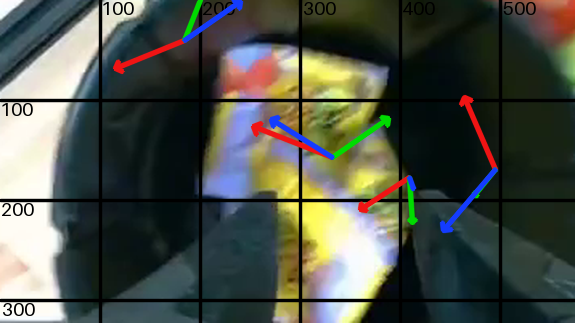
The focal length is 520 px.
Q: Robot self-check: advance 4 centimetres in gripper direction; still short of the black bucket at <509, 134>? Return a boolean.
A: True
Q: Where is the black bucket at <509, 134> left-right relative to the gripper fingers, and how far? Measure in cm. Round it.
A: Right 7 centimetres.
